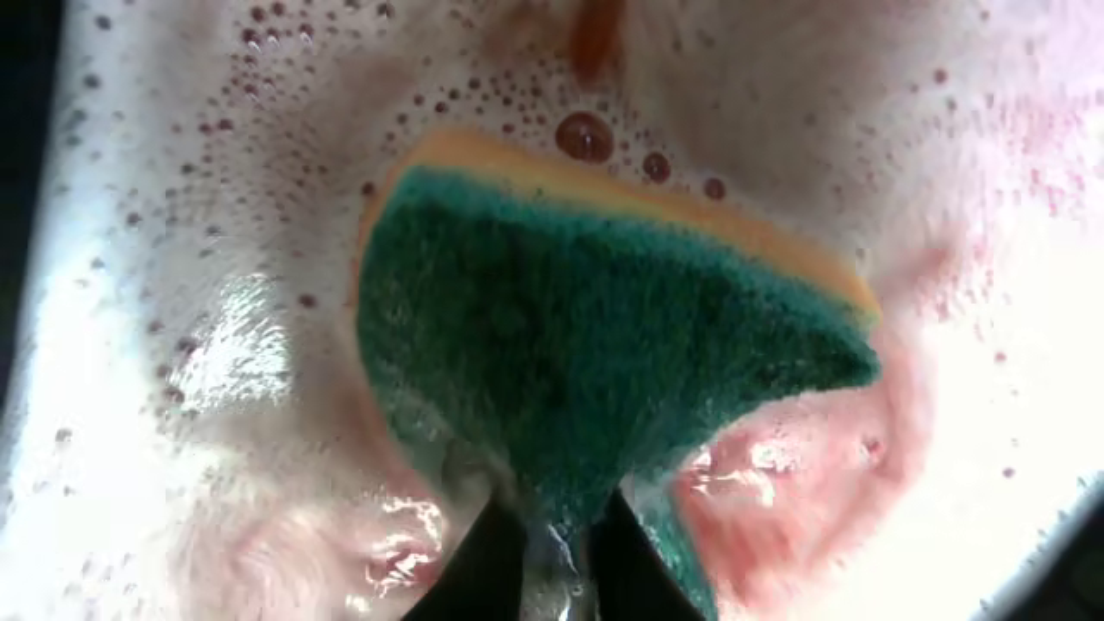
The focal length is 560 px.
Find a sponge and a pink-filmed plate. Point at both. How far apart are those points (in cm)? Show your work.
Sponge: pixel (592, 313), depth ~ 8.5 cm
Pink-filmed plate: pixel (216, 499), depth ~ 9.4 cm
Offset across the image ~ 7.0 cm
Depth offset = 9.4 - 8.5 = 0.9 cm
Straight-line distance = sqrt(offset across the image**2 + depth offset**2) = sqrt(7.0**2 + 0.9**2) = 7.1 cm
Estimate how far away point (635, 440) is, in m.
0.089
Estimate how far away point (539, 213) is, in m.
0.082
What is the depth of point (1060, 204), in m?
0.093
